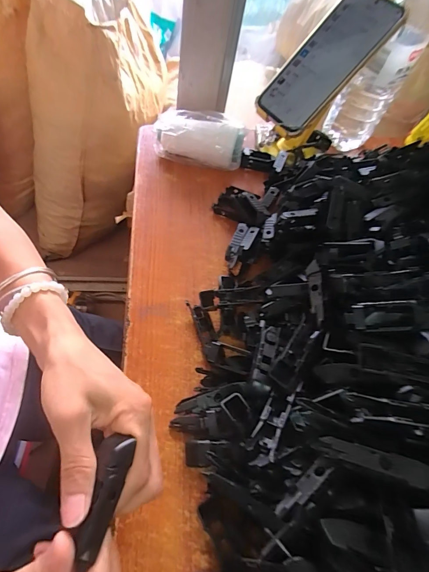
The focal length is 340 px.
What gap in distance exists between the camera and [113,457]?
19.7 centimetres

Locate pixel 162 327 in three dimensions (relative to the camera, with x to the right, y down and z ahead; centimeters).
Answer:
(-5.4, 3.9, 33.9)

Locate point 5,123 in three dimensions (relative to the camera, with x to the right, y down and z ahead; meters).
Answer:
(-0.581, -0.453, 0.859)

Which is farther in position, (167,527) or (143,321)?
(143,321)

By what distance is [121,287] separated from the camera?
0.989m

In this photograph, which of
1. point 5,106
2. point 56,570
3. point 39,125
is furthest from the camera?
point 5,106

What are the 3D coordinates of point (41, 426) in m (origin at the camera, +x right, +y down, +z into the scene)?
(-0.237, 0.188, 0.457)

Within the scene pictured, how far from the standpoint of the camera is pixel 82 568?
0.185 meters

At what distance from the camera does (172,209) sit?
0.417 m

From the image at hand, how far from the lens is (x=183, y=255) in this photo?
1.265ft

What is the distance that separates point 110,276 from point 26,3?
687mm

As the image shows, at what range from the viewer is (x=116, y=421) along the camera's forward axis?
210mm

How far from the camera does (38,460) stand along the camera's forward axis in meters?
0.436

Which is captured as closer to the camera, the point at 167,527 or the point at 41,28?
the point at 167,527

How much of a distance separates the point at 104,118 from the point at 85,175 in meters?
0.166

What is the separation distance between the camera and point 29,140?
89.0 centimetres

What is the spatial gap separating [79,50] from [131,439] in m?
0.691

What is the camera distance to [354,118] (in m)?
0.481

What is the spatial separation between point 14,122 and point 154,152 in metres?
0.677

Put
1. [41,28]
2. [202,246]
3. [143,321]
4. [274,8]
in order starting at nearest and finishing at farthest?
[143,321]
[202,246]
[41,28]
[274,8]

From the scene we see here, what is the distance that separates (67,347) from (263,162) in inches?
14.28

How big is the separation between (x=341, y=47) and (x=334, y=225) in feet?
0.734

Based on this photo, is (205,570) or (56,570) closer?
(56,570)
